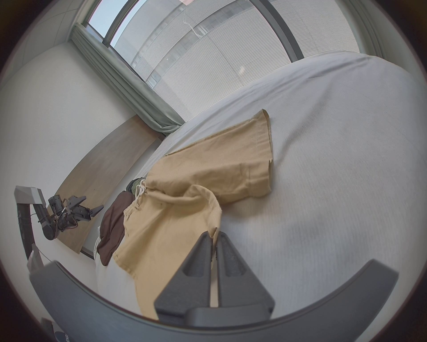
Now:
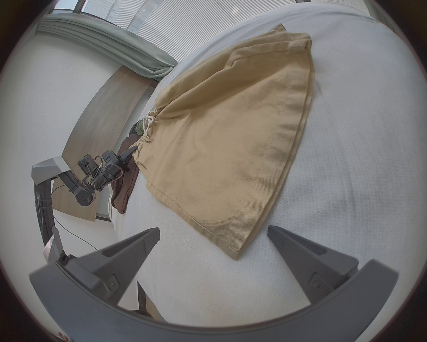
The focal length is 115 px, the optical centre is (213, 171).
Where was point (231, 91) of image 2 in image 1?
[195, 209]
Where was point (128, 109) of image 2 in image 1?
[133, 158]
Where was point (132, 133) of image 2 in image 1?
[128, 190]
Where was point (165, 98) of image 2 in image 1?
[151, 182]
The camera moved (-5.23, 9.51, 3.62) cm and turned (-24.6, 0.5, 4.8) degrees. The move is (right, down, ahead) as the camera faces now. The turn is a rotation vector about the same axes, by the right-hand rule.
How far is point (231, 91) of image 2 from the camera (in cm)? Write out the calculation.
Same point in image 1: (195, 209)
Lens distortion: too large to triangulate
Estimated depth ≈ 14.1 cm
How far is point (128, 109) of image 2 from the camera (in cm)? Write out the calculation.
Same point in image 1: (133, 158)
Lens distortion: too large to triangulate
Estimated depth ≈ 82.5 cm
